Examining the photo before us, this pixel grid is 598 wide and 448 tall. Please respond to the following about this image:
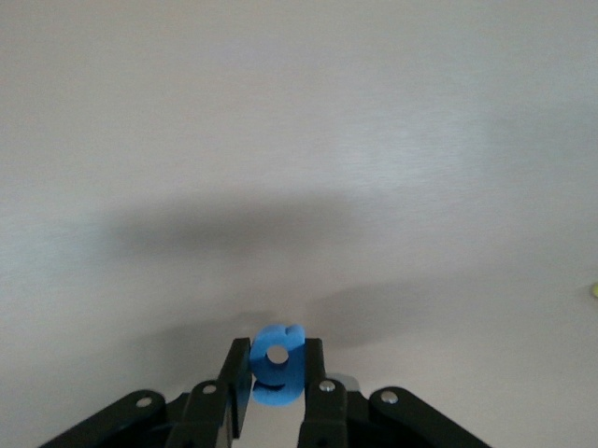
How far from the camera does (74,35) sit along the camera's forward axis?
0.586 feet

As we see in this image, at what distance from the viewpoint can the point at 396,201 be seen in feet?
0.607

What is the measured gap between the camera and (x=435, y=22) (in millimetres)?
176

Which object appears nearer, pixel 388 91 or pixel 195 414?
pixel 195 414

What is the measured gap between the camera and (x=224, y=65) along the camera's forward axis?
0.588 ft

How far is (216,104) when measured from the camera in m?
0.181

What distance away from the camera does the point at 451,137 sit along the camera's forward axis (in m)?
0.182

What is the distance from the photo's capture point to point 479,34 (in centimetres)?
17.6

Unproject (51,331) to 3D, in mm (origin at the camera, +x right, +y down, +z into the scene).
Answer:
(-134, 57, 193)

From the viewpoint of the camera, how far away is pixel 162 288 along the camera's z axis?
0.190 metres

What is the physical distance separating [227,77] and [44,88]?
0.093 meters

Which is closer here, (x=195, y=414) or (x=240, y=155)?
(x=195, y=414)

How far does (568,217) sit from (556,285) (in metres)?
0.036

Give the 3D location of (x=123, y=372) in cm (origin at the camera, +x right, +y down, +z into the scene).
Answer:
(-9.6, 8.0, 19.4)

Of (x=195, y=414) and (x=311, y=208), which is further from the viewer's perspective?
(x=311, y=208)

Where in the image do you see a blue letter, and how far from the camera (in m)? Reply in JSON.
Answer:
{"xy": [277, 366], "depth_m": 0.143}

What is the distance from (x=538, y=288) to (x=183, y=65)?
0.216 metres

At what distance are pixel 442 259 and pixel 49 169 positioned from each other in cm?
20.9
